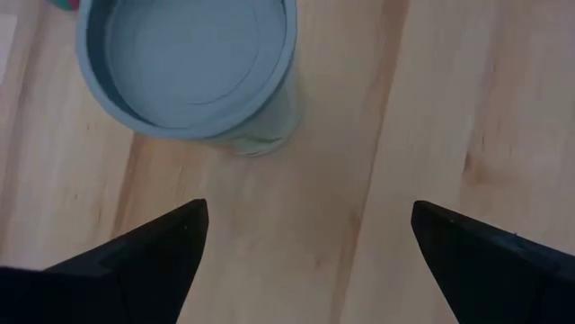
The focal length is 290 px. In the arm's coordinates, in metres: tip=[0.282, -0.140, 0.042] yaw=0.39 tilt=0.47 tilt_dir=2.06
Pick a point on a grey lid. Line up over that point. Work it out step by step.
Grey lid: at (199, 53)
Going straight down, the gripper lands at: (313, 210)
Offset right in the picture ≈ -0.035 m
Offset up in the picture ≈ 0.049 m
Picture right, in the arm's axes = (cos(yaw), sin(yaw)) = (cos(0.39), sin(0.39)) = (0.925, 0.380)
Picture up, in the arm's axes = (-sin(yaw), cos(yaw)) = (-0.380, 0.925)
Move = offset right × picture right + offset up × picture up = -0.035 × (0.925, 0.380) + 0.049 × (-0.380, 0.925) = (-0.051, 0.032) m
Goal = tip + move = (0.282, -0.140) + (-0.051, 0.032) = (0.231, -0.108) m
Distance to move = √((-0.051)² + 0.032²) = 0.060 m
Lined up before moving (within 0.02 m)? 0.060 ≥ 0.02, so no
